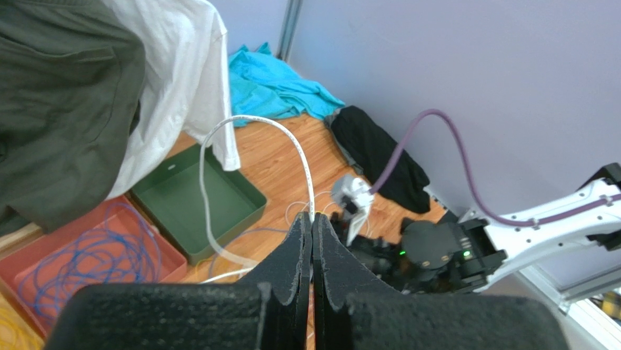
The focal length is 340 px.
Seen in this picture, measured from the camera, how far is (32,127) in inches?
20.10

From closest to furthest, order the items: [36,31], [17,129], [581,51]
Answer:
[36,31], [17,129], [581,51]

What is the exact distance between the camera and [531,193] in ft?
2.492

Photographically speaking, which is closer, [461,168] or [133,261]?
[133,261]

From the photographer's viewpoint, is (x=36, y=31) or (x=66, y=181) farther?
(x=66, y=181)

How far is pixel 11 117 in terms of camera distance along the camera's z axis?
489 mm

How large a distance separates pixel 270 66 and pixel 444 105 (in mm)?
487

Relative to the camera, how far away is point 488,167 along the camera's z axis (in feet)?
2.627

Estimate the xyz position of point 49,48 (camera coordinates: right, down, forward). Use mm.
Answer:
(-304, -147, 399)

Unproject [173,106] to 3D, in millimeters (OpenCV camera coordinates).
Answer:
(-203, -101, 511)

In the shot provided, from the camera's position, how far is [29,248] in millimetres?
527

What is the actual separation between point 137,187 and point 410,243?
0.529 metres

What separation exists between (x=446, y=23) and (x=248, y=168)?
536 mm

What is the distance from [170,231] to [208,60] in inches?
11.96

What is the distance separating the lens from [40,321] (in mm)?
509

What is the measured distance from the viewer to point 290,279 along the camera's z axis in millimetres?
77

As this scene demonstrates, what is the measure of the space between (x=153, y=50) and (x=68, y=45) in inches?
3.73

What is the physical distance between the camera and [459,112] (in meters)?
0.791

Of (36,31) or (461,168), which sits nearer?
(36,31)

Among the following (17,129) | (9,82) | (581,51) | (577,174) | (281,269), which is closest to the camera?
(281,269)

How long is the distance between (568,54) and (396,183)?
426 mm

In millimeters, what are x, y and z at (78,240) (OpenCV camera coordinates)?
(-405, 115, 595)

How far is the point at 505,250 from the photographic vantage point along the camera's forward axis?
1.378ft
